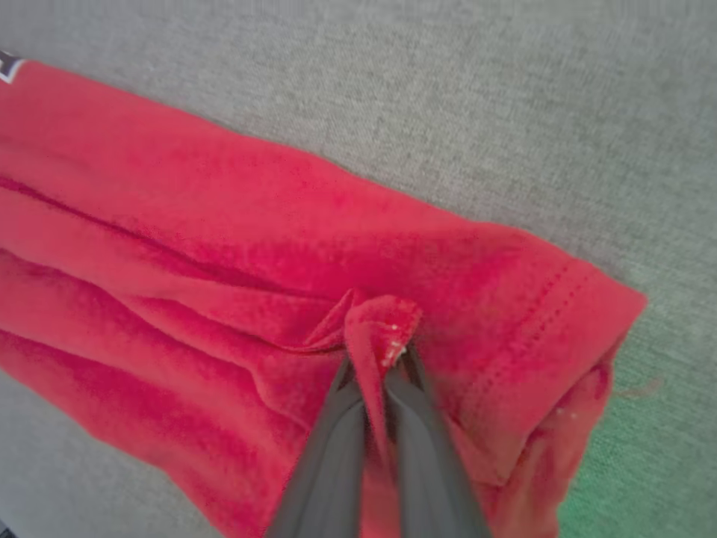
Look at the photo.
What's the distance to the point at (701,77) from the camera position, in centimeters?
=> Somewhere near 9.1 centimeters.
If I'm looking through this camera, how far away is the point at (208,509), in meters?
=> Close to 0.116 meters.
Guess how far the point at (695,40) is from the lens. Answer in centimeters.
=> 9.2 centimeters from the camera.
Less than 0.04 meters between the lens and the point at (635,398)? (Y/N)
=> N.
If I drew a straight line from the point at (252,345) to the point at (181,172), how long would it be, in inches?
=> About 2.5 inches.
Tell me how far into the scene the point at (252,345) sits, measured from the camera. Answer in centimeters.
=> Somewhere near 11.0 centimeters.
